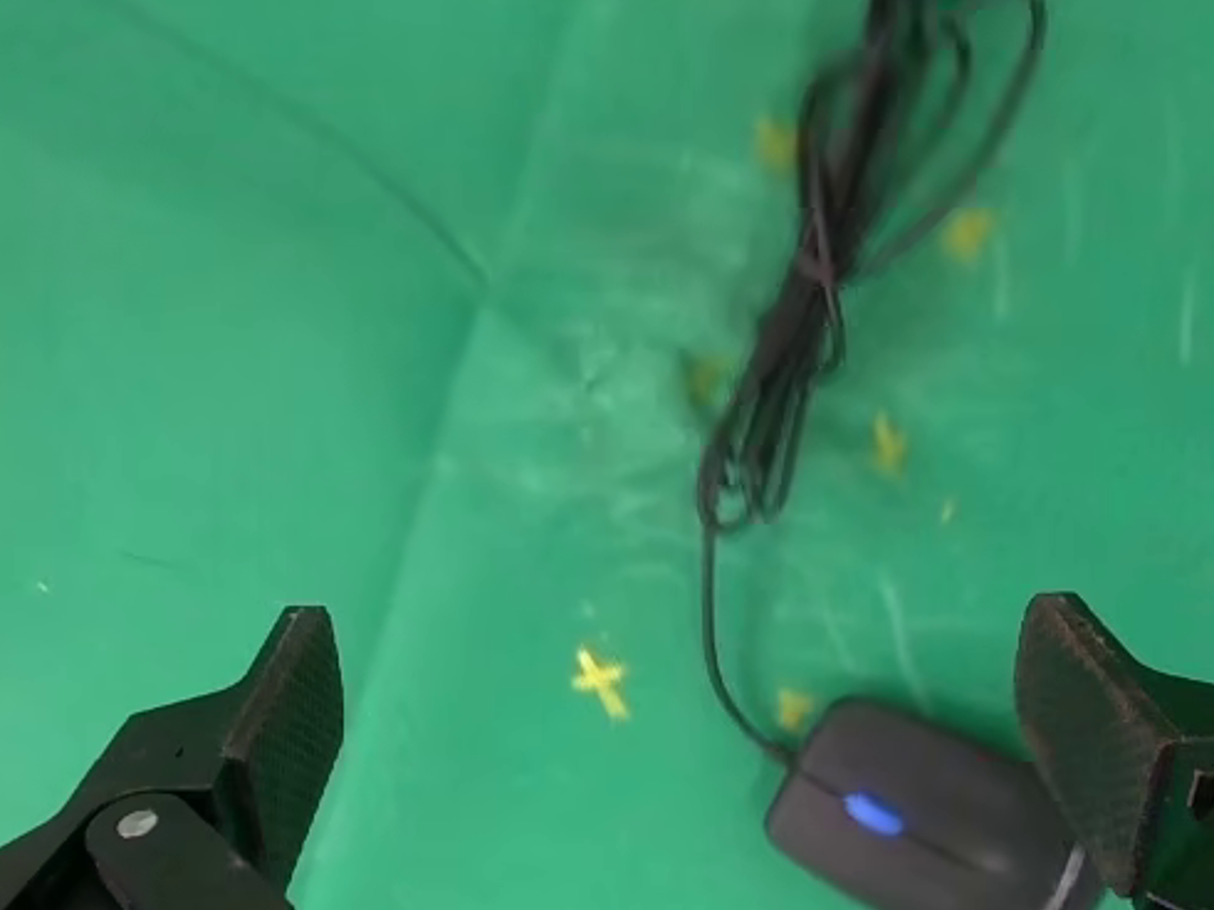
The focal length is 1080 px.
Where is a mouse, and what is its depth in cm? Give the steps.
Position in the image: (923, 824)
Opposite edges: (789, 766), (1096, 904)
Apparent size = √((1096 − 789)² + (904 − 766)²) = 337 px
Physical size ≈ 9.1 cm
Distance = focal length × physical size / apparent size = 1080 × 9.1 / 337 = 29.2 cm
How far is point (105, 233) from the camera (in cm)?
23.7
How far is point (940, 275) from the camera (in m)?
0.275
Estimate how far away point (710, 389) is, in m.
0.271
